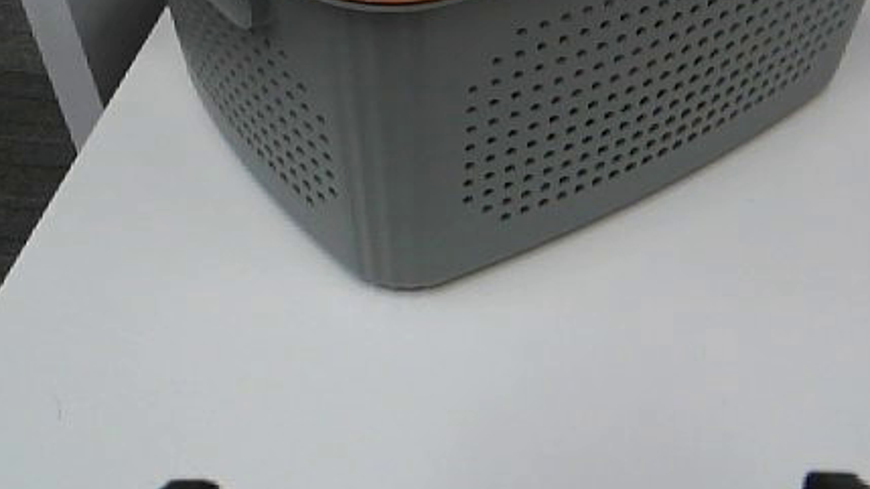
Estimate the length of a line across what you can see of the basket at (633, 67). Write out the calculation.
Physical size ≈ 35.5 cm
Edges: (187, 65), (836, 65)
Size in the image = 836 - 187 = 649 px
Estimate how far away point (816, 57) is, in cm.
54.8
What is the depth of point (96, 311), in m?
0.47
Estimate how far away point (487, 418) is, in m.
0.43
